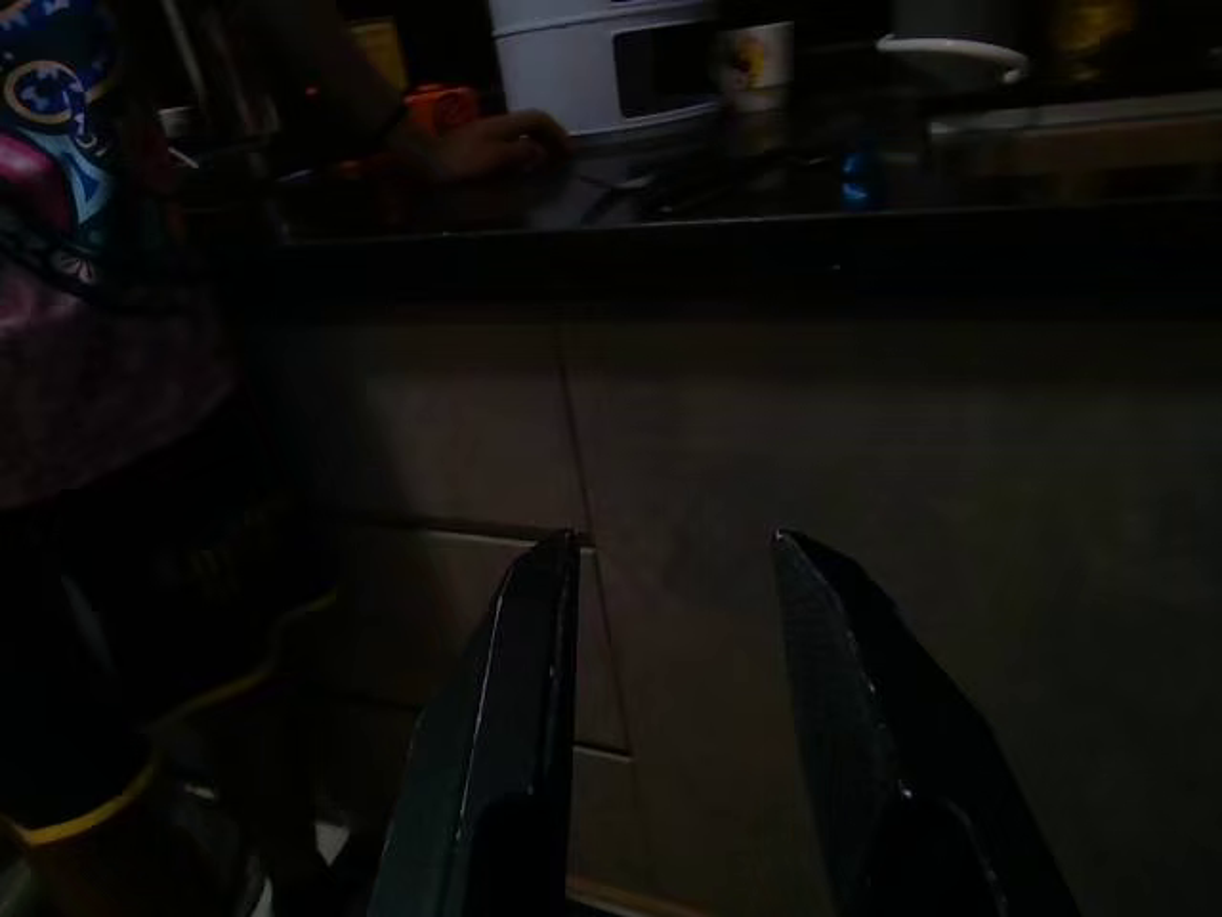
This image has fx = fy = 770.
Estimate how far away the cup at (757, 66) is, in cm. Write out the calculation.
True size ≈ 8.1 cm
Edges: (716, 66), (793, 66)
Size in the image = 793 − 716 = 77 px
Depth = focal length × true size / size in the image = 770 × 8.1 / 77 = 81.0 cm
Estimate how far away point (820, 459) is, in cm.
44.1
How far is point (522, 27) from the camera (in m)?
0.709
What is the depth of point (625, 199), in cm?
46.6
